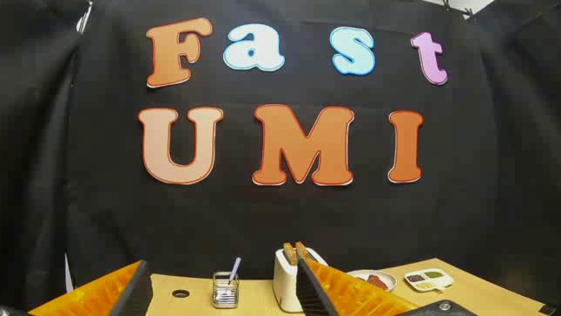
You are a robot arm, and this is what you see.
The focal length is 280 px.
Query: Guess how far the point at (43, 238) is from the lens.
Result: 69.2 cm
Query: Guess how far the point at (275, 156) is from the lens.
Result: 99.4 cm
Query: What's the depth to the point at (254, 175)?
Result: 98.0 cm
Query: Is the point at (32, 218) or is the point at (226, 56) the farther one from the camera?
Result: The point at (226, 56)
